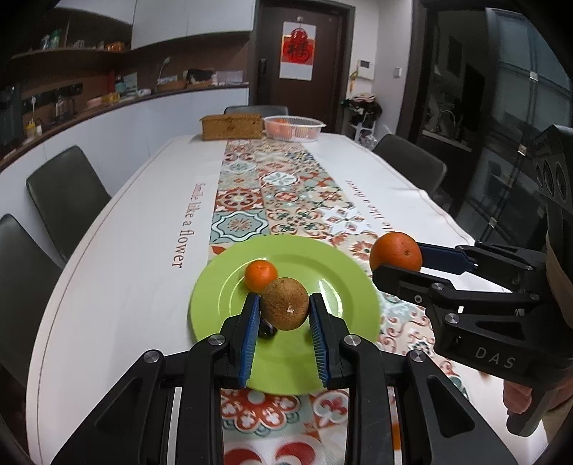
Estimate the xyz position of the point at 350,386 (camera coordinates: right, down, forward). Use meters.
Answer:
(0.024, 0.052, 0.065)

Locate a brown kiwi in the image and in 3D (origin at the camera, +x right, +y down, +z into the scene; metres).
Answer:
(284, 304), at (0.000, 0.030, 0.105)

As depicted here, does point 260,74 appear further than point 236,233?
Yes

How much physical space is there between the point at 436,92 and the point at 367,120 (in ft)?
3.919

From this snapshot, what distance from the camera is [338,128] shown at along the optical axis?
6.618ft

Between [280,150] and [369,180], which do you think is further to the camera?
[280,150]

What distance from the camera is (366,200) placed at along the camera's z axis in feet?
1.561

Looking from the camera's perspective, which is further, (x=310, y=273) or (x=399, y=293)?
(x=310, y=273)

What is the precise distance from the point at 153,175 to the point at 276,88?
6.125 ft

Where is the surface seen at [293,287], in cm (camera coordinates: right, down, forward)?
(0.5, 2.2, 11.0)

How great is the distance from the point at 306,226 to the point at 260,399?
0.917ft

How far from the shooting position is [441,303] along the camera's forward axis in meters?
0.084

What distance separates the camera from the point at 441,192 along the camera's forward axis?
186.7cm

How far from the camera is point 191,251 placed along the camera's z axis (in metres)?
0.313

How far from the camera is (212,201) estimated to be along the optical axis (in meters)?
0.424

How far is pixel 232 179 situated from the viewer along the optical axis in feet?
1.678

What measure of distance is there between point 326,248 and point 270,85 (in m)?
2.142

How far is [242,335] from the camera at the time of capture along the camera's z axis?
8.4 cm
